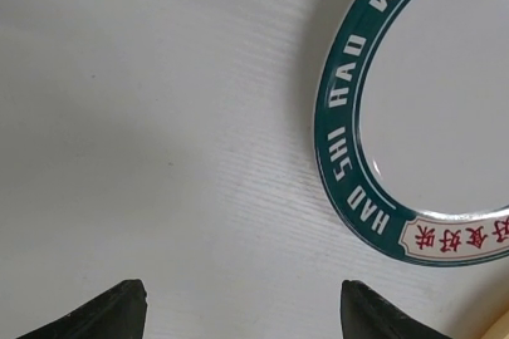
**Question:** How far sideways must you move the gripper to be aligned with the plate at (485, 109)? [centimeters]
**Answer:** right 11.4

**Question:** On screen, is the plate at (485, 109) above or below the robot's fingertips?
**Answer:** above

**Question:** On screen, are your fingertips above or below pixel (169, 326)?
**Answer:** above

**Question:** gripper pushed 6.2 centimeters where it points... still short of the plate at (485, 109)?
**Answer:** yes

